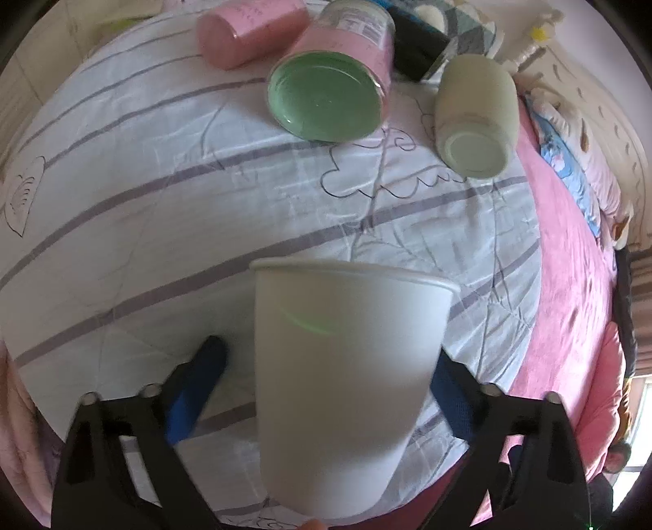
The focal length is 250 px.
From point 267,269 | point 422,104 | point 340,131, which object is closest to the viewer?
point 267,269

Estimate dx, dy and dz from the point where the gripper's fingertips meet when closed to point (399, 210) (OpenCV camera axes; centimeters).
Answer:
(4.7, -6.9, 1.1)

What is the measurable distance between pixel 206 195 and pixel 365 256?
0.292 feet

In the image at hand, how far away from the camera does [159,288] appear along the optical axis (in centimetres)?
10.2

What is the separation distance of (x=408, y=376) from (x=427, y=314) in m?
0.02

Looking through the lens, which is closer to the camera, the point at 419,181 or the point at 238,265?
the point at 238,265

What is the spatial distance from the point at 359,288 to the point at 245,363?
7.6 centimetres

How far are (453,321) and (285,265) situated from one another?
120 mm

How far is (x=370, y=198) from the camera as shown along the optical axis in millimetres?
139

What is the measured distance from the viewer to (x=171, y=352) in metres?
0.10

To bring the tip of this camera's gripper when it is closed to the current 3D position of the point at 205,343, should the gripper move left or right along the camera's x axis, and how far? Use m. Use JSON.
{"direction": "left", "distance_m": 0.049}

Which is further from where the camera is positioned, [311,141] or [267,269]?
[311,141]

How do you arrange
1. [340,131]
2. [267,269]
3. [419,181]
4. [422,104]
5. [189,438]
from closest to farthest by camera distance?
1. [267,269]
2. [189,438]
3. [340,131]
4. [419,181]
5. [422,104]

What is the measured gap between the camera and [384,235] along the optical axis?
13.6 centimetres

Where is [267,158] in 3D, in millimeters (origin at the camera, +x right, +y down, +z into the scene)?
(-30, -61, 129)

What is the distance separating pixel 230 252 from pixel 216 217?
0.02 m

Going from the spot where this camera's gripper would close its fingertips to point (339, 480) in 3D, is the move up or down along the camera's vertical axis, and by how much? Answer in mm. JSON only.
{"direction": "down", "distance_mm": 39}

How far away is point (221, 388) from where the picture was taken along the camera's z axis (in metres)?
0.10

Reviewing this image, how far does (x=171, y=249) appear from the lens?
0.352 ft

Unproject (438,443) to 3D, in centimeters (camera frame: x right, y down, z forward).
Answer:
(7.5, 11.1, 11.8)

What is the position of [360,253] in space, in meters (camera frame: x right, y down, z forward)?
(0.021, -0.008, 0.130)

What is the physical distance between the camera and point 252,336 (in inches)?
4.32

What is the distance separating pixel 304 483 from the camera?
65 millimetres

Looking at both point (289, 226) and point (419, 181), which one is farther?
point (419, 181)

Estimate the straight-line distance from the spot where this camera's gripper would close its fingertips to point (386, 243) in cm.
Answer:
6.1

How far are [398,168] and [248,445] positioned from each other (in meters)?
0.18

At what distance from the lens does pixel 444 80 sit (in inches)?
5.82
